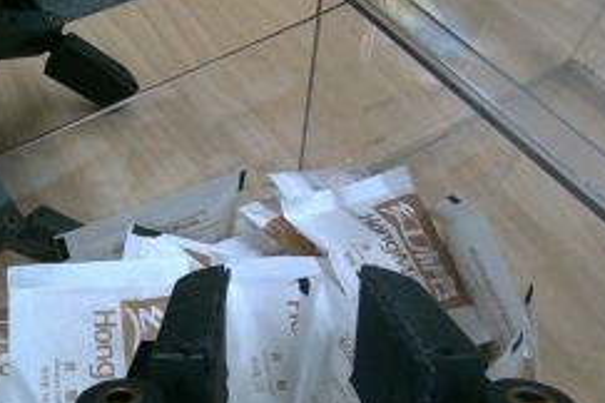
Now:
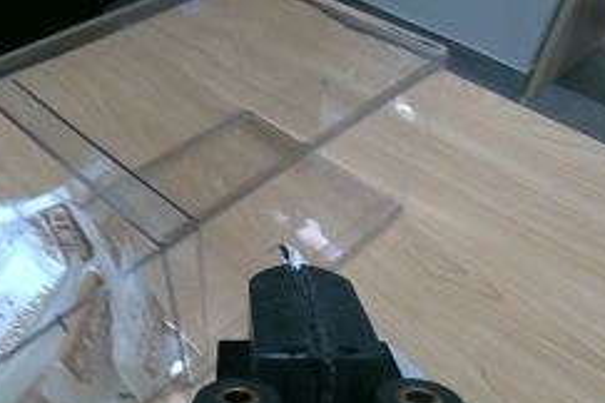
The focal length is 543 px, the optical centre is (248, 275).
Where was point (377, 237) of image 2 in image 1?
out of view
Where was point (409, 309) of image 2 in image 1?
out of view
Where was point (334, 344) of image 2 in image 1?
on the gripper
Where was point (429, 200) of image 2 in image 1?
out of view
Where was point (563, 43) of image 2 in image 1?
out of view
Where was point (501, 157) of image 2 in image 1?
out of view
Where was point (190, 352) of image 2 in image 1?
out of view
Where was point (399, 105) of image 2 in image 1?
out of view
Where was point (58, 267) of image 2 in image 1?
hidden
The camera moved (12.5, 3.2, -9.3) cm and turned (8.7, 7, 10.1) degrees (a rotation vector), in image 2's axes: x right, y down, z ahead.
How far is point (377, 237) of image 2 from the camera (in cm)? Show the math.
Match in image 1: out of view, so can't triangulate
Depth by eye ≈ 34.4 cm
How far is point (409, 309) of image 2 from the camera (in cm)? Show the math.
Match in image 1: out of view, so can't triangulate
Depth by eye ≈ 30.8 cm
